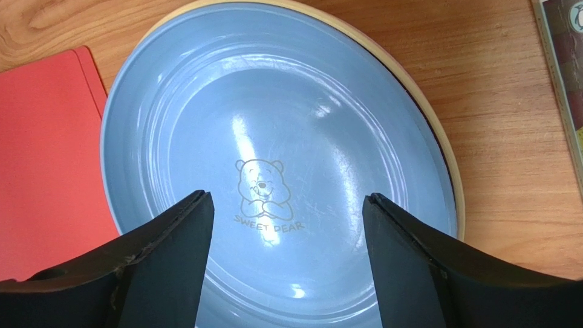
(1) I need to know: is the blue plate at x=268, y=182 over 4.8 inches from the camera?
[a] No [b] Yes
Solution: [b]
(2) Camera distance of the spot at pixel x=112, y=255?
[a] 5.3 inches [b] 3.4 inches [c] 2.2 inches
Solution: [b]
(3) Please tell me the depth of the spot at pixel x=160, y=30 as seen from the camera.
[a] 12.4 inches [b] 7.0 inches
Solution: [b]
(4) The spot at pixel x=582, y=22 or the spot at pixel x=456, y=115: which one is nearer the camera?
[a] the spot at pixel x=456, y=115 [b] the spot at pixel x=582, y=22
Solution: [b]
